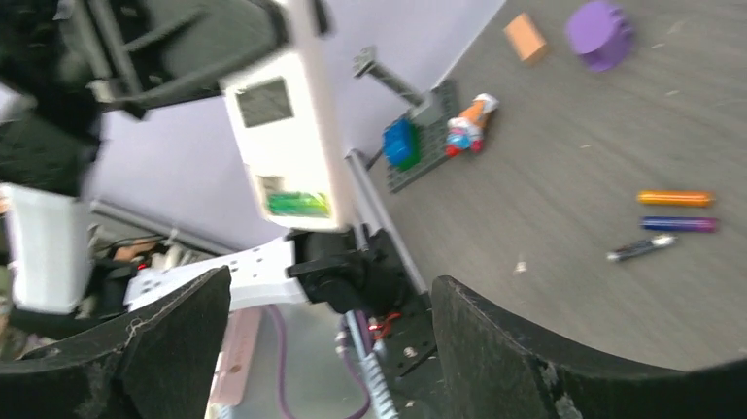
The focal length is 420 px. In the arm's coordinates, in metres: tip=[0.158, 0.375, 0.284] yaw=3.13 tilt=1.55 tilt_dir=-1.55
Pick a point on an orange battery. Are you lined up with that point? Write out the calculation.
Orange battery: pixel (662, 198)
Going straight down, the gripper lands at: (636, 410)
Gap right in the picture: about 0.076 m
Gap up in the picture: about 0.136 m
Picture right, in the arm's axes = (cos(yaw), sin(yaw)) = (cos(3.13), sin(3.13)) = (-1.000, 0.012)
Picture up, in the arm's axes = (-sin(yaw), cos(yaw)) = (-0.012, -1.000)
Move = gap right * picture right + gap up * picture up = 0.076 * (-1.000, 0.012) + 0.136 * (-0.012, -1.000) = (-0.078, -0.135) m
Goal = tip + move = (0.158, 0.375) + (-0.078, -0.135) = (0.080, 0.240) m
Length of the move = sqrt((-0.078)^2 + (-0.135)^2) = 0.156 m
Lined up (within 0.02 m)? 0.156 >= 0.02, so no
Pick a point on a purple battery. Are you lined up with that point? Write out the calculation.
Purple battery: pixel (660, 223)
Going straight down, the gripper lands at: (636, 410)
Gap right in the picture: about 0.067 m
Gap up in the picture: about 0.118 m
Picture right, in the arm's axes = (cos(yaw), sin(yaw)) = (cos(3.13), sin(3.13)) = (-1.000, 0.012)
Picture up, in the arm's axes = (-sin(yaw), cos(yaw)) = (-0.012, -1.000)
Move = gap right * picture right + gap up * picture up = 0.067 * (-1.000, 0.012) + 0.118 * (-0.012, -1.000) = (-0.068, -0.117) m
Goal = tip + move = (0.158, 0.375) + (-0.068, -0.117) = (0.090, 0.258) m
Length of the move = sqrt((-0.068)^2 + (-0.117)^2) = 0.135 m
Lined up (within 0.02 m)? 0.135 >= 0.02, so no
